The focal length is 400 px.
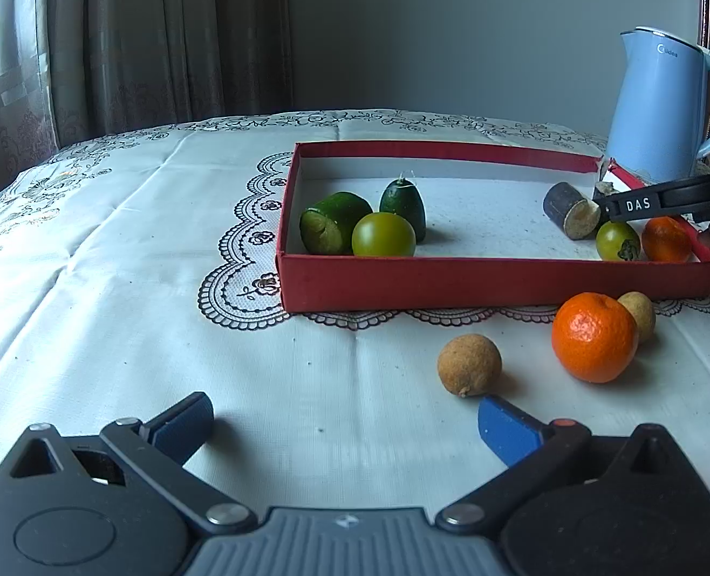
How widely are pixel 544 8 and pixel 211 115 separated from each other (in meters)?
0.95

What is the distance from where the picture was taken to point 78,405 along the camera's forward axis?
144 mm

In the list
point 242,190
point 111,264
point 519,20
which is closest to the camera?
point 111,264

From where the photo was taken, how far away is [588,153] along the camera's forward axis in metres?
0.50

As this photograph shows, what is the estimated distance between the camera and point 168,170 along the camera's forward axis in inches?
14.95

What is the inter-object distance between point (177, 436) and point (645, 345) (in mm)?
232

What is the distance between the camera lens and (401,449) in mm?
139

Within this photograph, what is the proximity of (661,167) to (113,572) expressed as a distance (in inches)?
25.82

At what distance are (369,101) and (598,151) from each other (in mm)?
822

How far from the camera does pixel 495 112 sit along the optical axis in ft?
3.51

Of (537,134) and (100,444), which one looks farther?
(537,134)

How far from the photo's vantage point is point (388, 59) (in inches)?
42.29

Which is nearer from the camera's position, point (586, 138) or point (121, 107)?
point (586, 138)

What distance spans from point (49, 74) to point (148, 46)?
0.24 m

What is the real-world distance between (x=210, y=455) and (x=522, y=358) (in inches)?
5.64

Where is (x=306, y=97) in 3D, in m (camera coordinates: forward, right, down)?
(1.219, -0.156, -0.630)

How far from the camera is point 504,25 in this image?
907 millimetres

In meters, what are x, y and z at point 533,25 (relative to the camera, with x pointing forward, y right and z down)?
(0.873, 0.503, -0.742)

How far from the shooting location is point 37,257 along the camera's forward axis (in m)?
0.25

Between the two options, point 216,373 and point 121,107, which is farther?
point 121,107

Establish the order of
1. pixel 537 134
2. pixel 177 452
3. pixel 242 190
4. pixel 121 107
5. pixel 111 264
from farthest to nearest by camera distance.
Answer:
pixel 121 107 → pixel 537 134 → pixel 242 190 → pixel 111 264 → pixel 177 452

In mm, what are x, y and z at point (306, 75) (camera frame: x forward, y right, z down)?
(1178, -154, -693)

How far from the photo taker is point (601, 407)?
15.2cm
